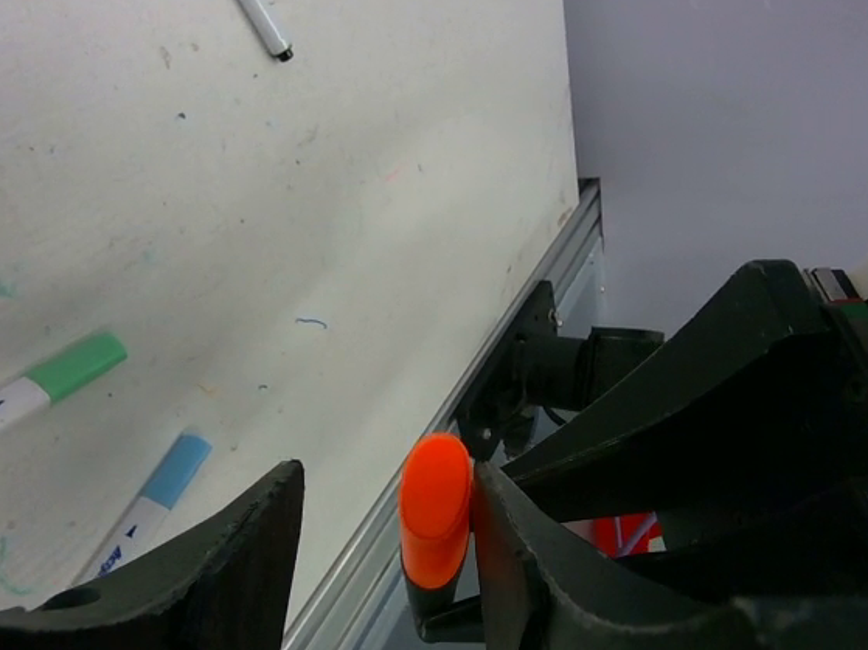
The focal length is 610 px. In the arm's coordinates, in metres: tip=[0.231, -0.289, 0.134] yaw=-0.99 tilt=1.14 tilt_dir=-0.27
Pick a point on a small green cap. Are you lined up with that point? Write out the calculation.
Small green cap: at (79, 365)
Going straight down, the gripper lands at: (395, 466)
Error right in the picture ≈ -0.008 m
Error up in the picture ≈ 0.014 m
Picture right, in the arm's axes = (cos(yaw), sin(yaw)) = (cos(-0.99), sin(-0.99)) = (0.549, -0.836)
Picture up, in the arm's axes = (-sin(yaw), cos(yaw)) = (0.836, 0.549)
Move = error right * picture right + error up * picture up = -0.008 * (0.549, -0.836) + 0.014 * (0.836, 0.549) = (0.007, 0.014) m
New position = tip + move = (0.231, -0.289) + (0.007, 0.014) = (0.238, -0.275) m
Distance to move = sqrt(0.007^2 + 0.014^2) = 0.016 m
Lined up (within 0.02 m)? 0.016 < 0.02, so yes
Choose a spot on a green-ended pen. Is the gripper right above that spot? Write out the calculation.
Green-ended pen: at (48, 383)
Going straight down, the gripper lands at: (395, 466)
Error right in the picture ≈ -0.019 m
Error up in the picture ≈ 0.009 m
Picture right, in the arm's axes = (cos(yaw), sin(yaw)) = (cos(-0.99), sin(-0.99)) = (0.549, -0.836)
Picture up, in the arm's axes = (-sin(yaw), cos(yaw)) = (0.836, 0.549)
Move = error right * picture right + error up * picture up = -0.019 * (0.549, -0.836) + 0.009 * (0.836, 0.549) = (-0.003, 0.021) m
New position = tip + move = (0.231, -0.289) + (-0.003, 0.021) = (0.228, -0.268) m
Distance to move = sqrt((-0.003)^2 + 0.021^2) = 0.021 m
Lined up (within 0.02 m)? 0.021 >= 0.02, so no
